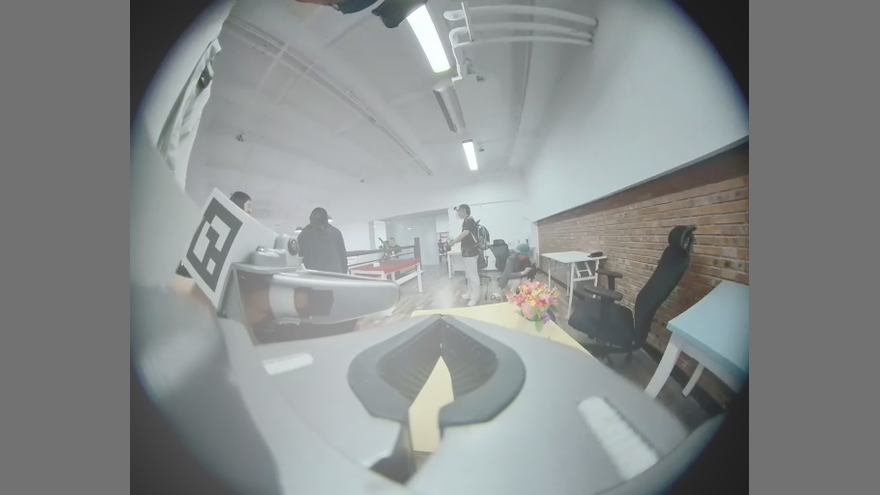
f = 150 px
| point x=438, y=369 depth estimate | 0.35 metres |
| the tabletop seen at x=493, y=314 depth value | 0.60 metres |
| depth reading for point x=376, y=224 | 5.61 metres |
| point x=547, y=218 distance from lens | 2.96 metres |
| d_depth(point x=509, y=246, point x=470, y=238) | 1.76 metres |
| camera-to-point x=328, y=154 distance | 2.89 metres |
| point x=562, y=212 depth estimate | 2.13 metres |
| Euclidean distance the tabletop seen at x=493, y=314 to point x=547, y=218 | 3.35 metres |
